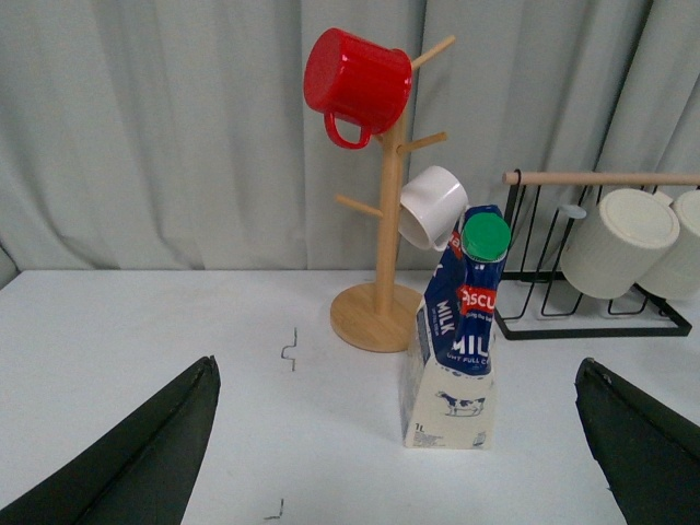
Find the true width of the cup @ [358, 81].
3.4 inches
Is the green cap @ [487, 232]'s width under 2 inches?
yep
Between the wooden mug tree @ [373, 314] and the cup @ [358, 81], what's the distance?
10.6 inches
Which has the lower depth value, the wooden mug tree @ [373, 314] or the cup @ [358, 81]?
the cup
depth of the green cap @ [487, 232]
10.9 inches
